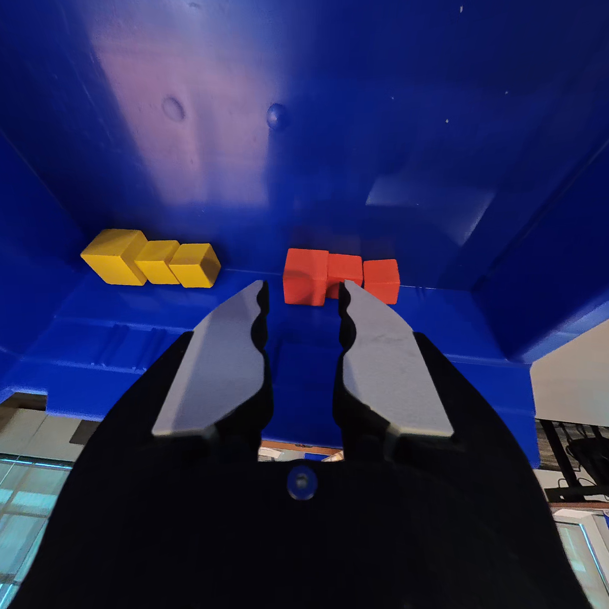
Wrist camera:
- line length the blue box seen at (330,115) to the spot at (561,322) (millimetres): 135
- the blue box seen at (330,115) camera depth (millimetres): 102
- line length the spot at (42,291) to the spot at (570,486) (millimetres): 3372
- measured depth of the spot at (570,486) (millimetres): 2085
